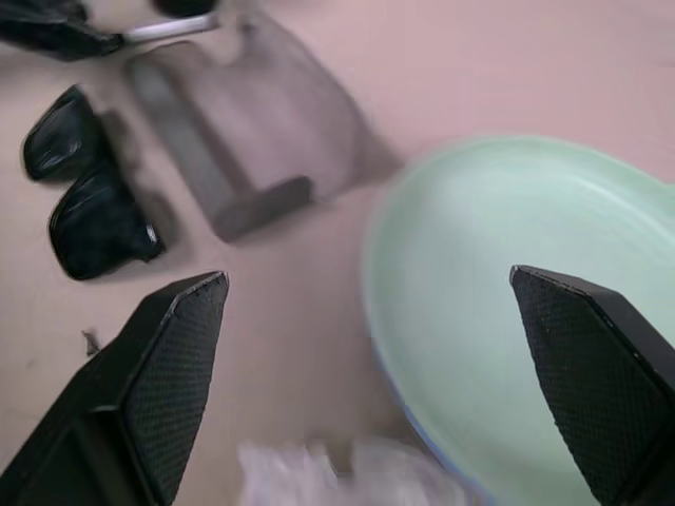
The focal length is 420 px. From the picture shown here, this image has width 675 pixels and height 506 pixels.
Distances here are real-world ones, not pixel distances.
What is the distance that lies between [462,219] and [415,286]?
0.182ft

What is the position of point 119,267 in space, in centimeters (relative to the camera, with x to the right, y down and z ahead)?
(-10.8, 0.7, 21.2)

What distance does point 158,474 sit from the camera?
2.54 inches

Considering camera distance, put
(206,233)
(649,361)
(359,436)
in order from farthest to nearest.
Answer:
(206,233) → (359,436) → (649,361)

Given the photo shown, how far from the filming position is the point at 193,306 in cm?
8.1

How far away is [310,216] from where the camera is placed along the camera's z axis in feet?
0.790

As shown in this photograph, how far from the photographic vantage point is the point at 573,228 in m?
0.247

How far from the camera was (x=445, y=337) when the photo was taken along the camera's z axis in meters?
0.190

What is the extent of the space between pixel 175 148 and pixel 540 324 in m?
0.247

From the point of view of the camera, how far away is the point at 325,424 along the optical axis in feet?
0.583

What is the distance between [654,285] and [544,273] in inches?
7.32

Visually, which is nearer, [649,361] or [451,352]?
[649,361]

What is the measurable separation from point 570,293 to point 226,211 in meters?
0.195

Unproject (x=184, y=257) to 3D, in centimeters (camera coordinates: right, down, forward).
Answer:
(-8.2, 0.3, 23.1)

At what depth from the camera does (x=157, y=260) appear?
0.746 feet

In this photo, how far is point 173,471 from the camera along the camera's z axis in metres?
0.069

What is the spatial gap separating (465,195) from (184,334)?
20.3 cm

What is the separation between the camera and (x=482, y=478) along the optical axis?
14.0 cm

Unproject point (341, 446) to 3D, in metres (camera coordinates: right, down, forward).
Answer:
(0.004, 0.080, 0.172)

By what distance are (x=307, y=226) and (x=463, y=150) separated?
104mm

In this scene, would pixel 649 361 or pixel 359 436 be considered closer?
pixel 649 361

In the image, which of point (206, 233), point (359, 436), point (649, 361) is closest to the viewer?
point (649, 361)

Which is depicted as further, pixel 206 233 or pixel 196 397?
pixel 206 233
